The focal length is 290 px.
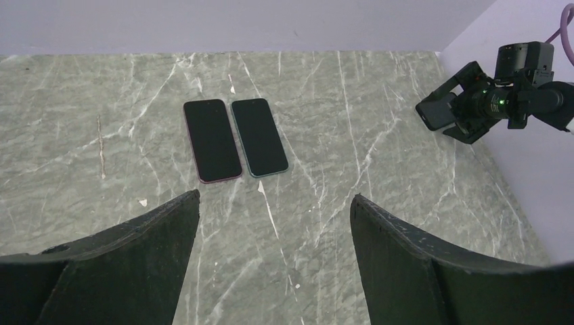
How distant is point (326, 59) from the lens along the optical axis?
65.7cm

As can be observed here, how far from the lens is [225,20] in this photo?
50.9 centimetres

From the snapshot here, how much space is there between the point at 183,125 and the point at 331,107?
296 mm

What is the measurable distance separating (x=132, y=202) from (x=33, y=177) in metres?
0.13

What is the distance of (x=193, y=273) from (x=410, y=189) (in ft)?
1.43

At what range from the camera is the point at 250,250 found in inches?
17.36

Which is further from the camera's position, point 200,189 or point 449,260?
point 200,189

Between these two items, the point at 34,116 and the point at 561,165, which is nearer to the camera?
the point at 34,116

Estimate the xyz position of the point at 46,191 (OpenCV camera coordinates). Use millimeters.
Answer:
(-320, 37, 385)

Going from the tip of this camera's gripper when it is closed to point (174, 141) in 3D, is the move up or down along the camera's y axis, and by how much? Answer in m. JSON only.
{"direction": "up", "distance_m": 0.054}

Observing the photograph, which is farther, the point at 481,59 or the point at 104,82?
the point at 481,59

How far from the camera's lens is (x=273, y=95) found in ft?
1.87

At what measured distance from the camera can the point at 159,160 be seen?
17.68 inches

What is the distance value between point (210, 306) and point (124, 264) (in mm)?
360

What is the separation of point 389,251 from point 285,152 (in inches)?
17.30

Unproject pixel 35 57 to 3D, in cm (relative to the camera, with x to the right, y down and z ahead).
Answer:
(-38.9, -16.5, 44.8)

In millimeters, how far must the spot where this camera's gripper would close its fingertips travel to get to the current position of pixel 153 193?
337

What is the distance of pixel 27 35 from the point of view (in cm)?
42.4

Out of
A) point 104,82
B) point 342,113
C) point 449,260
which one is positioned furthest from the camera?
point 342,113

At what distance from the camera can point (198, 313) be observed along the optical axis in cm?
38.8

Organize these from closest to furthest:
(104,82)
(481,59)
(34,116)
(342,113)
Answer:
(34,116)
(104,82)
(342,113)
(481,59)

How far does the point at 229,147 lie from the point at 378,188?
0.29 m

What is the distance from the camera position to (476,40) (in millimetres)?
746

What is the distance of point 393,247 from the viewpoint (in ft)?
0.29

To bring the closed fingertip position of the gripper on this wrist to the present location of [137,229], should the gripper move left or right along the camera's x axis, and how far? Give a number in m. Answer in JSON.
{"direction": "left", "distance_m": 0.042}

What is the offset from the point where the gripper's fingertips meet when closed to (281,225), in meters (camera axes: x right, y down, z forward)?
(-0.001, 0.081, 0.323)

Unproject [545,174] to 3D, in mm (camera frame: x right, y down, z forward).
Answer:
(591, 23, 657)
